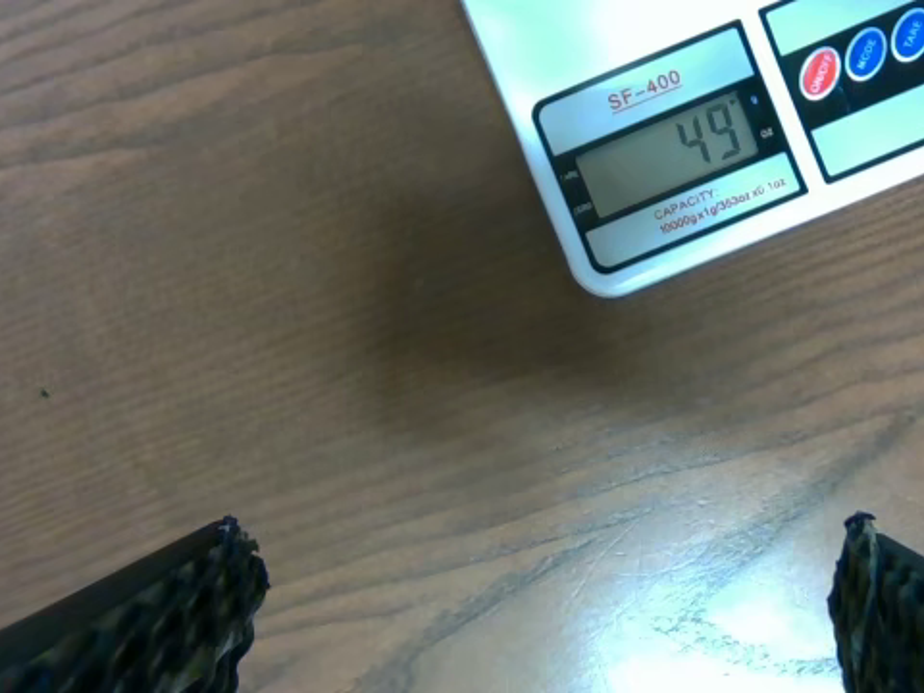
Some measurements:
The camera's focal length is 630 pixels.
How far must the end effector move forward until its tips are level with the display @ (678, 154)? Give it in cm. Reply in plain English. In the gripper's forward direction, the gap from the tips to the display @ (678, 154) measures 12.0 cm.
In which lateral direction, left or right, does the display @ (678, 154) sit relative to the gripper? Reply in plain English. Measured against the claw, the display @ (678, 154) lies right.
